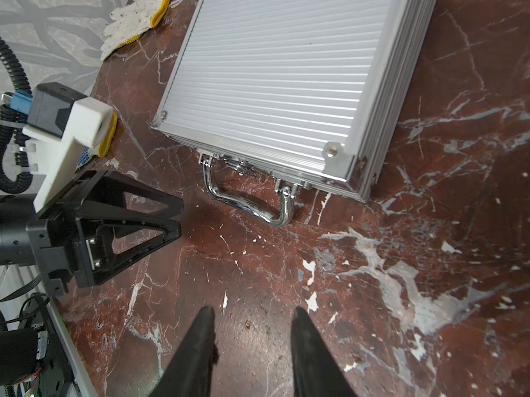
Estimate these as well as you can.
### Fingertips to the chrome carry handle near [276, 220]: how far, in inches? Roughly is fine.
5 inches

